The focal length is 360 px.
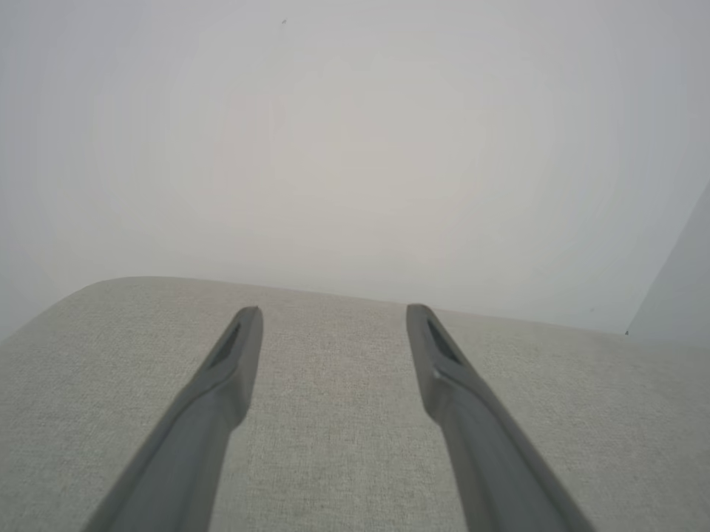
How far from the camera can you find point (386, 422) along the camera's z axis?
287 millimetres

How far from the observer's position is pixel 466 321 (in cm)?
48.3

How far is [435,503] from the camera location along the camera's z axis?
0.232 metres

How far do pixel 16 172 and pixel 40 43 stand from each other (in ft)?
0.737

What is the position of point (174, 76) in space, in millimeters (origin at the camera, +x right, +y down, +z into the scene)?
(-279, -294, 552)

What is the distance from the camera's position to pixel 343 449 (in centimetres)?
25.8

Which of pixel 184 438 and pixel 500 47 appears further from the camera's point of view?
pixel 500 47

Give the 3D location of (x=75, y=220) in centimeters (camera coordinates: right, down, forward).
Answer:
(-51.8, -8.5, 64.0)

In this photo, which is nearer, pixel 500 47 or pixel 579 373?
pixel 579 373

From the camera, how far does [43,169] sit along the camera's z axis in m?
0.600

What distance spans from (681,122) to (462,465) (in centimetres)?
81.3

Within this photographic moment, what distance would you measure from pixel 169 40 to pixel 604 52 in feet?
2.170

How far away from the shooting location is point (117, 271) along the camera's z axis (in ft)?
2.232

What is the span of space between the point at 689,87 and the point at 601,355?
1.620 feet

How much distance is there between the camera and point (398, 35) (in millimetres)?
542

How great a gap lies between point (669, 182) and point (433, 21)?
0.510 metres

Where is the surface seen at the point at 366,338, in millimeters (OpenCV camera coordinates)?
(13, 80, 394)

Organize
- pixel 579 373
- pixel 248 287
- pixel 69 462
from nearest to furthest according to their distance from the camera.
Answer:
pixel 69 462 → pixel 579 373 → pixel 248 287

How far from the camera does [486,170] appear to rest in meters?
0.633

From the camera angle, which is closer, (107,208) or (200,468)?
(200,468)

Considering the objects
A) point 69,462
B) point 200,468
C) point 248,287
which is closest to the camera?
point 200,468

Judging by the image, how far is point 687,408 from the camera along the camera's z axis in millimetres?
364

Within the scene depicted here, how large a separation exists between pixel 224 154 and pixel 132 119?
0.508 feet
